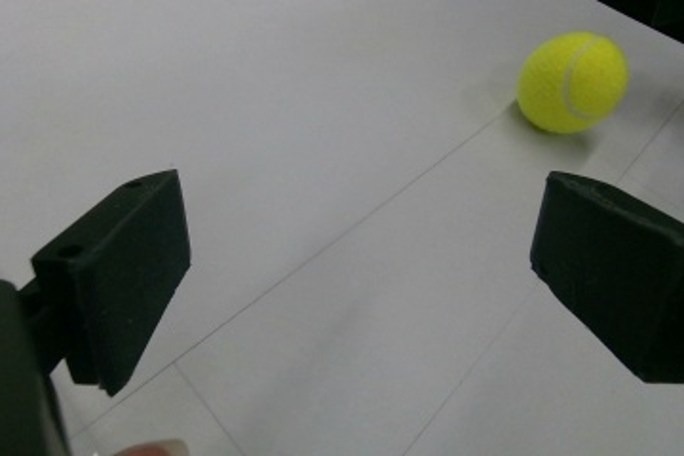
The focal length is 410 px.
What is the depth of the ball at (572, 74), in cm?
26.5
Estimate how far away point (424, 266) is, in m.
0.222
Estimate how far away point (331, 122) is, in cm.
27.3
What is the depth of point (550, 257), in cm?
9.1
